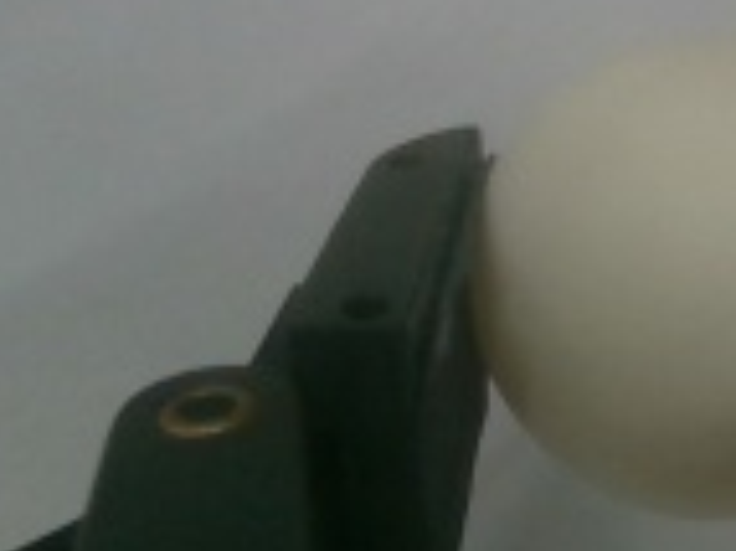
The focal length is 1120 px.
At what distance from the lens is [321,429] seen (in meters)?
0.08

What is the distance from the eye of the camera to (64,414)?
0.454ft

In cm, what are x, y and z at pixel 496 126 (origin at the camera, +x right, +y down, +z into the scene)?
(1.8, -2.1, 15.8)

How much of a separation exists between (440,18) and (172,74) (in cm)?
3.9

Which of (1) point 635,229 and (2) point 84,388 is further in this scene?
(2) point 84,388

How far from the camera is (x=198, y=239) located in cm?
14.8

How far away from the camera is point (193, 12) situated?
0.16 meters

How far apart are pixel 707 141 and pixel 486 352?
0.104 feet

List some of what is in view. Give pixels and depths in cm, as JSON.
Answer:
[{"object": "ball", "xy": [712, 275], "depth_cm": 6.4}]

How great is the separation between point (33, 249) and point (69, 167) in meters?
0.01

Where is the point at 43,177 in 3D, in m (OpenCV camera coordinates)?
(-0.040, -0.013, 0.151)

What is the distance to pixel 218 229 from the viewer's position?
0.15 metres

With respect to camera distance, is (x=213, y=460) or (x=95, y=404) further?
(x=95, y=404)

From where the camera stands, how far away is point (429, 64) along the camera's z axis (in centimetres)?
16.1

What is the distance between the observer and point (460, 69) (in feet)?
0.53

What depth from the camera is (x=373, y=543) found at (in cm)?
7.8

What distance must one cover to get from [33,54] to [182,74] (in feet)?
0.06
